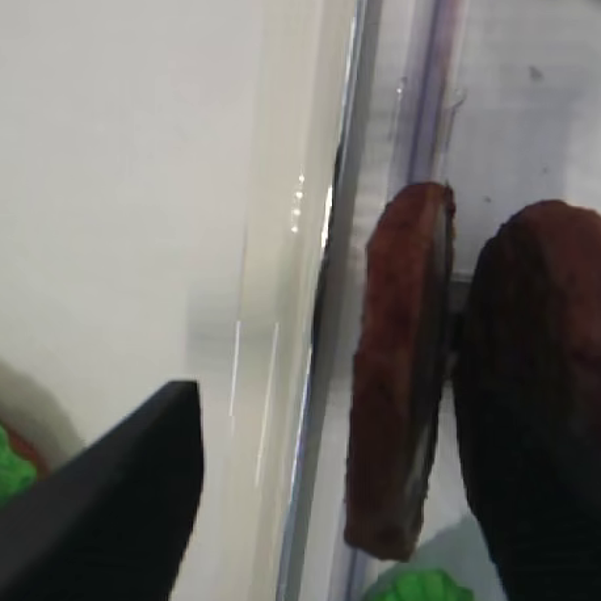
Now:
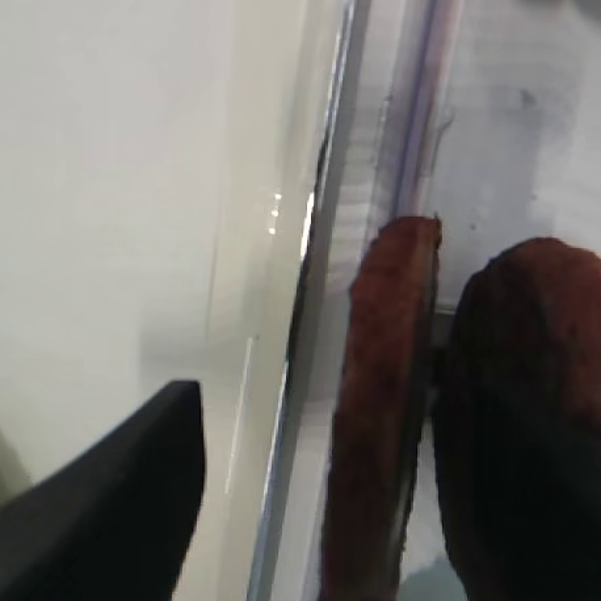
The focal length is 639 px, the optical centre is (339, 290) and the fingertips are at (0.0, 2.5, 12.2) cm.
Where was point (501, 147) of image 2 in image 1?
[513, 122]
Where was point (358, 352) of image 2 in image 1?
[374, 299]
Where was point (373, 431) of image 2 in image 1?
[389, 367]
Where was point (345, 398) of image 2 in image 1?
[364, 341]
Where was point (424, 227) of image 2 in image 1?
[433, 189]
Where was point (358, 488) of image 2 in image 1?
[377, 415]
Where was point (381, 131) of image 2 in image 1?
[397, 111]
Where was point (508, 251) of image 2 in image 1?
[516, 214]
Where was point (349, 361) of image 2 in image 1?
[367, 309]
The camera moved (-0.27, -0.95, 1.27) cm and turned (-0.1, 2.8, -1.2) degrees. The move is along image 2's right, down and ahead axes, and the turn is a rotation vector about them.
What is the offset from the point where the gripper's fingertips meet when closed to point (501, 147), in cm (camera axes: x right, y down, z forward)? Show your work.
Same point in image 1: (513, 122)
Lens distortion: small
Without the rotation = (513, 122) rotated by (0.1, -2.8, 1.2) degrees = (483, 126)
Disparity in y = 126 − 147 = -21 px
Pixels from centre = 126 − 290 = -164 px
Depth = (focal length × move down − pixels from centre × move ahead) ÷ disparity = (639 × (-0.95) − (-164) × 1.27) ÷ (-21) = (-607.05 − (-208.28)) ÷ (-21) = -398.77 ÷ (-21) = 19.0 cm
Right of the camera = (x − centre x) × depth ÷ focal length = (501 − 339) × 19.0 ÷ 639 = 4.8 cm
Down from the camera = (y − centre y) × depth ÷ focal length = (147 − 290) × 19.0 ÷ 639 = -4.3 cm
Offset = (right, down, depth) − fingertips = (4.8, -4.3, 19.0) − (0.0, 2.5, 12.2) = (4.8, -6.8, 6.8) cm
Would closing now pinch that exact spot? no
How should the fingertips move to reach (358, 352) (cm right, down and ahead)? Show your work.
Same point in image 1: (374, 299)
Lens distortion: small
Without the rotation = (374, 299) rotated by (0.1, -2.8, 1.2) degrees = (343, 298)
Disparity in y = 298 − 352 = -54 px
Pixels from centre = 298 − 290 = 8 px
Depth = (focal length × move down − pixels from centre × move ahead) ÷ disparity = (639 × (-0.95) − 8 × 1.27) ÷ (-54) = (-607.05 − 10.16) ÷ (-54) = -617.21 ÷ (-54) = 11.4 cm
Right of the camera = (x − centre x) × depth ÷ focal length = (358 − 339) × 11.4 ÷ 639 = 0.3 cm
Down from the camera = (y − centre y) × depth ÷ focal length = (352 − 290) × 11.4 ÷ 639 = 1.1 cm
Offset = (right, down, depth) − fingertips = (0.3, 1.1, 11.4) − (0.0, 2.5, 12.2) = (0.3, -1.4, -0.8) cm
Would closing now pinch that exact spot? maybe
